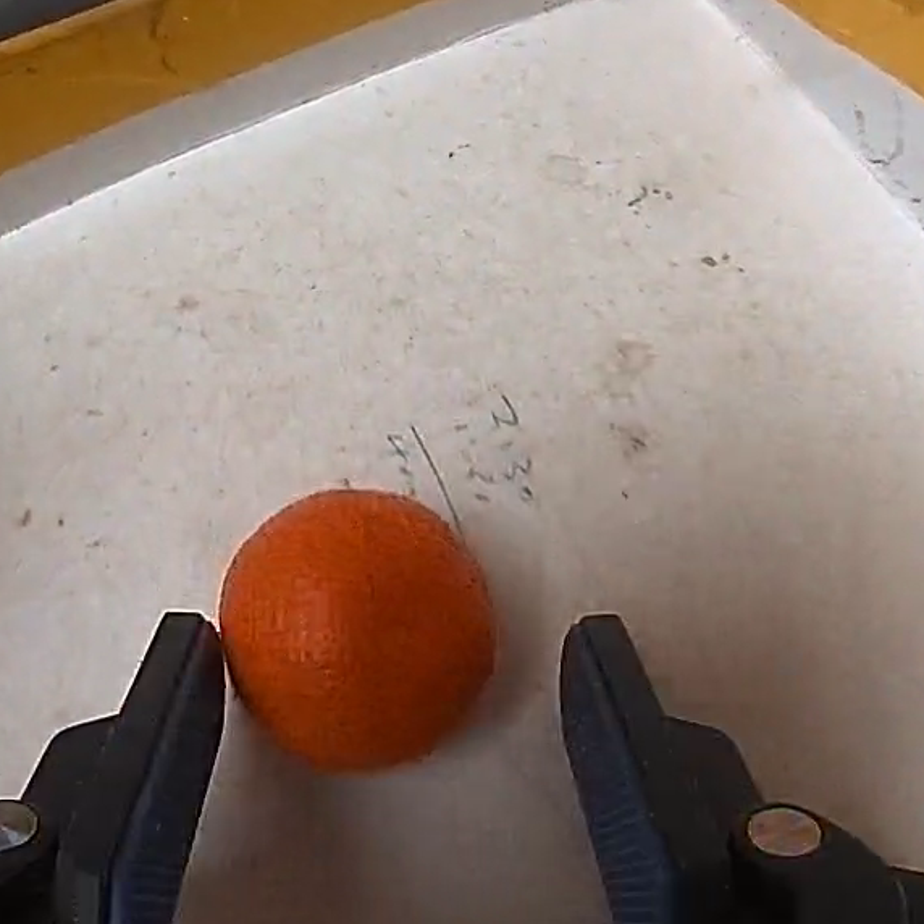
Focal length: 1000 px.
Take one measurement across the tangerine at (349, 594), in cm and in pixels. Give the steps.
Real size ≈ 3.5 cm
Edge pixels: (324, 491), (392, 764)
Apparent size = √((392 − 324)² + (764 − 491)²) = 281 px
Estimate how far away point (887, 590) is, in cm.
14.1
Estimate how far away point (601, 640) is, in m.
0.112
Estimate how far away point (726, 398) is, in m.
0.156
